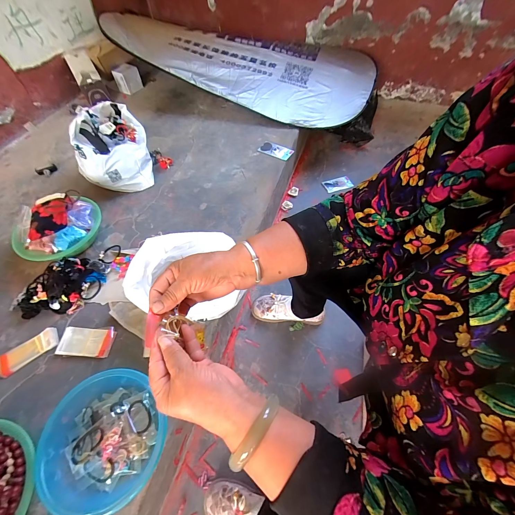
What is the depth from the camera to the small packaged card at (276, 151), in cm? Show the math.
Edge pixels: (260, 145), (290, 156)
True size across the line of sight: about 13.4 cm
Size in the image = sqrt((290 - 260)^2 + (156 - 145)^2) = 32 px
Focal length: about 250 px
Depth = focal length * true size / size in the image = 250 * 13.4 / 32 = 104.7 cm
